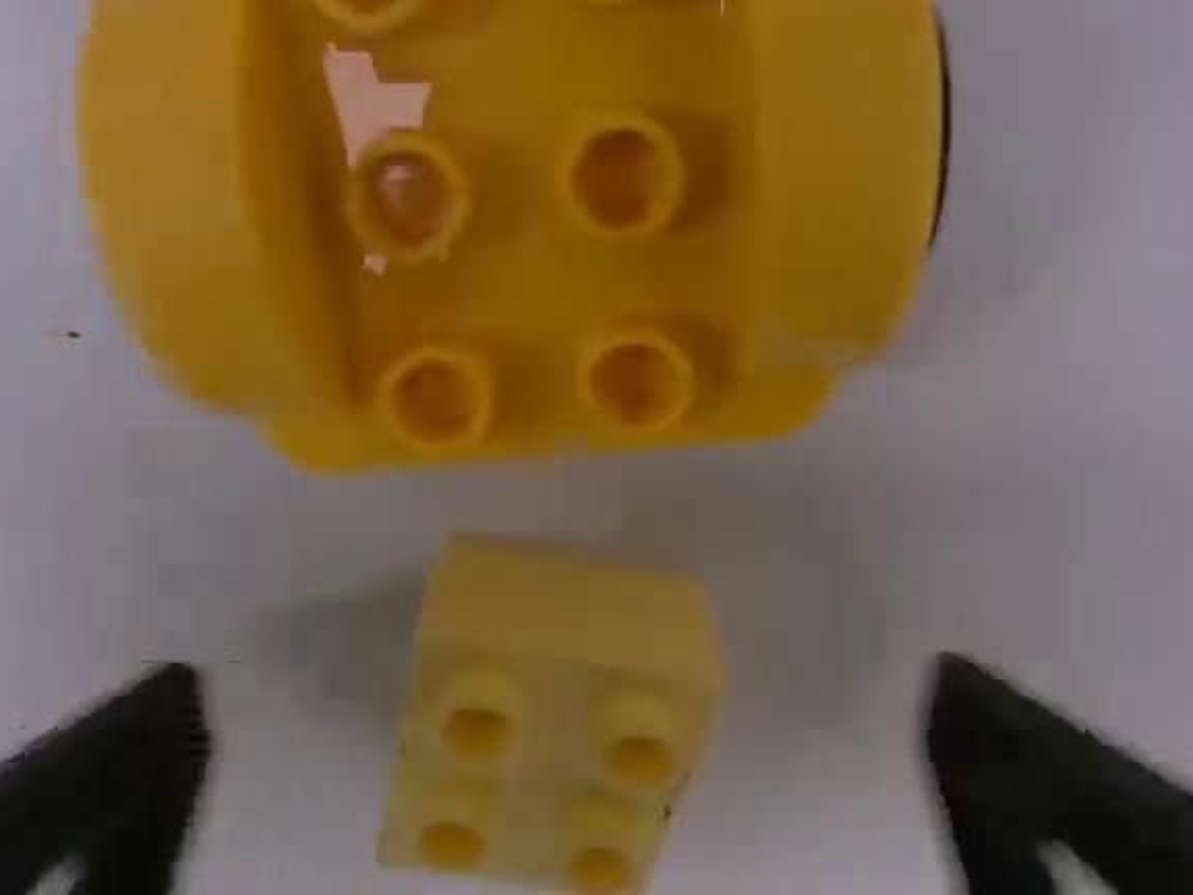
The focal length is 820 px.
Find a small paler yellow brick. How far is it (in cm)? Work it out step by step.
Location: (551, 709)
Opposite edges: (408, 694), (705, 750)
Span in the image = sqrt((705 - 408)^2 + (750 - 694)^2) = 302 px
Real span: about 3.1 cm
Distance = focal length * real span / span in the image = 820 * 3.1 / 302 = 8.4 cm
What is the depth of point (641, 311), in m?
0.063
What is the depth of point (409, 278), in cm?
6.2
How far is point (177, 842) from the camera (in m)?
0.088
